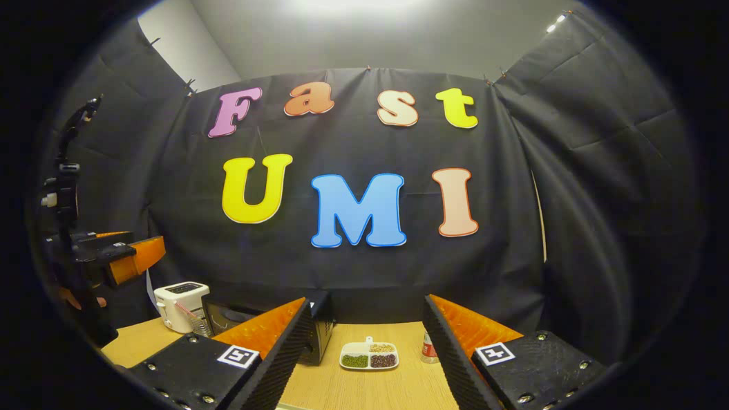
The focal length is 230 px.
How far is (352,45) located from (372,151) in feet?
6.16

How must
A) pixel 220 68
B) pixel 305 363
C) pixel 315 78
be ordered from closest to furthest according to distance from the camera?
pixel 305 363 → pixel 315 78 → pixel 220 68

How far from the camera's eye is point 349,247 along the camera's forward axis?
0.76 meters

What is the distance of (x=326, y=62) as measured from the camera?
1.99 meters

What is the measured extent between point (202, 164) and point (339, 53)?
1.99 m

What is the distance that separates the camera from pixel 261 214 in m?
0.78

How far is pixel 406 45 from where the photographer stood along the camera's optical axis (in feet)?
5.43

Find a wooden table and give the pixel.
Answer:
(376, 397)

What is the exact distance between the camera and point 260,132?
85.0 centimetres

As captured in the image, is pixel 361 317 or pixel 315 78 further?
pixel 315 78

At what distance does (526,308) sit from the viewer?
66.7cm

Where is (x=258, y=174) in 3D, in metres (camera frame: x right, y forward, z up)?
(-0.422, 0.808, 0.139)

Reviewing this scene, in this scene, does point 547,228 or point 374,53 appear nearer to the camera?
point 547,228

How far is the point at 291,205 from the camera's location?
789 millimetres

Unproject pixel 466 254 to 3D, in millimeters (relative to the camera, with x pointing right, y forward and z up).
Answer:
(380, 749, -210)

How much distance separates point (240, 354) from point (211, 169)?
39.81 inches

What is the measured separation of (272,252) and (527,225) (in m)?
1.03

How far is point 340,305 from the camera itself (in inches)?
28.50
